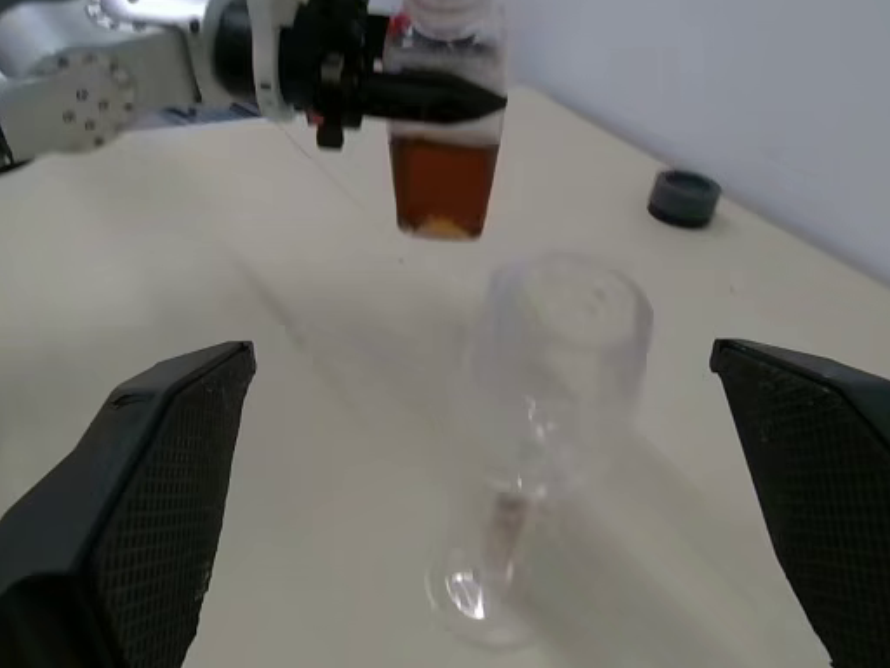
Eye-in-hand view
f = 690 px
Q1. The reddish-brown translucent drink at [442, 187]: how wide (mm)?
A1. 51 millimetres

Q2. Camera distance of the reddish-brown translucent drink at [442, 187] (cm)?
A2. 36.8 centimetres

